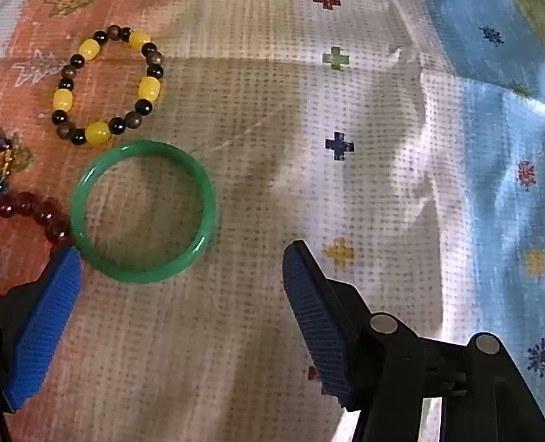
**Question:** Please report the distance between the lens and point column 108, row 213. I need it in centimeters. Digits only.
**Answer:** 17.6

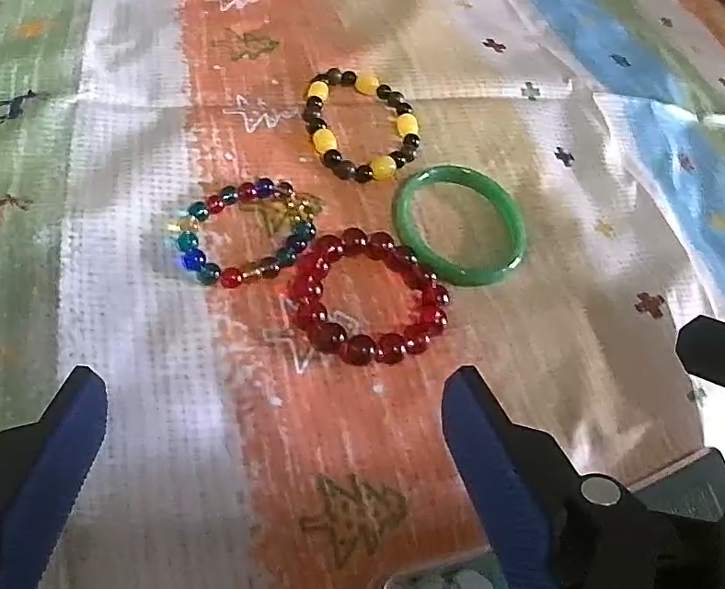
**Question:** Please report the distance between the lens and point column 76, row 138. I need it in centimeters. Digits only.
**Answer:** 25.7

